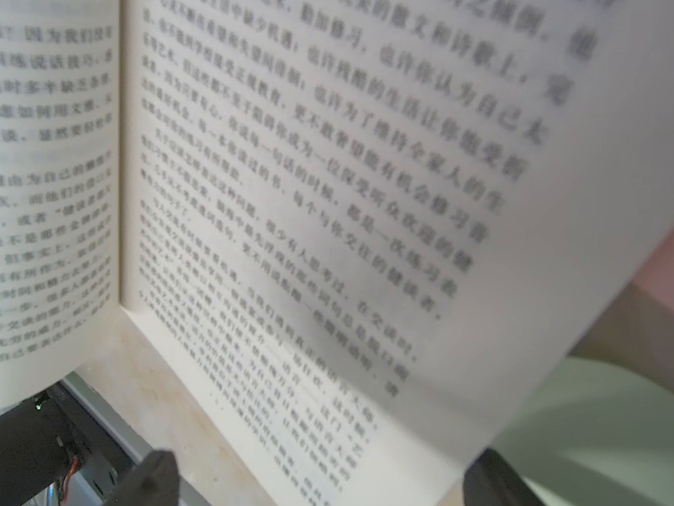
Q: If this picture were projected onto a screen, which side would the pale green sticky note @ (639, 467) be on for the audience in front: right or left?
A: right
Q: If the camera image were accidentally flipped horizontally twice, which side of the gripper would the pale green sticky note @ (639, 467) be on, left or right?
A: right
